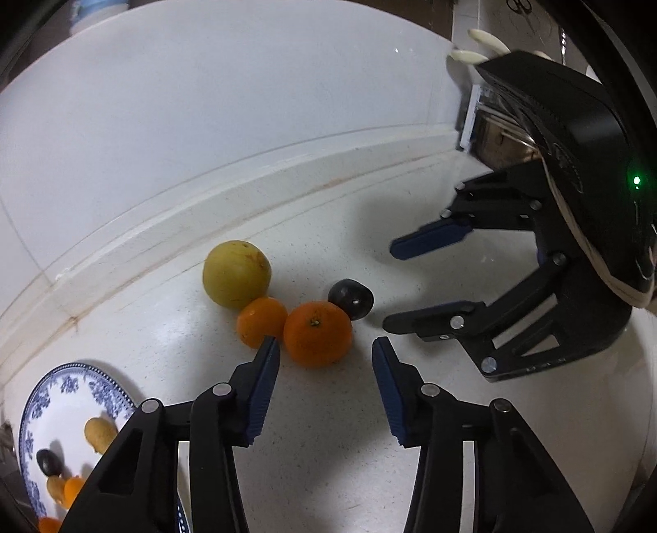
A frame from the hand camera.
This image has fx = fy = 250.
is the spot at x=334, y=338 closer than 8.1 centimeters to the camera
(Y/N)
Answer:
N
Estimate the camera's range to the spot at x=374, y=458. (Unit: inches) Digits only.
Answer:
4.5
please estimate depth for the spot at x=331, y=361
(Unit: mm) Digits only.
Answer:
138
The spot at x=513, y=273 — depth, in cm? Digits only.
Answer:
21.0
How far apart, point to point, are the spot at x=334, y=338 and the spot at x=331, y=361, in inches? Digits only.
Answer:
0.6
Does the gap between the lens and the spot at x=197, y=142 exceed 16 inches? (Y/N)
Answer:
N
